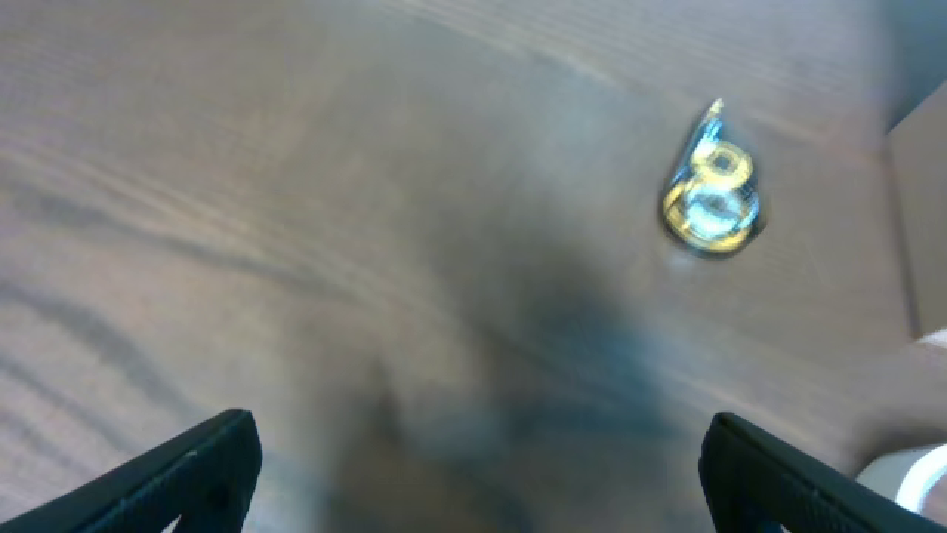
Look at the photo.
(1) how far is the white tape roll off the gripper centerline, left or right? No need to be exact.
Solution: 14 centimeters right
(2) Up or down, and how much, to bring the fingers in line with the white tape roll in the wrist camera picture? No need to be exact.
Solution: 6 centimeters down
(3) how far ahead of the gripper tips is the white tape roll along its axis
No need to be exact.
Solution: About 4 centimeters
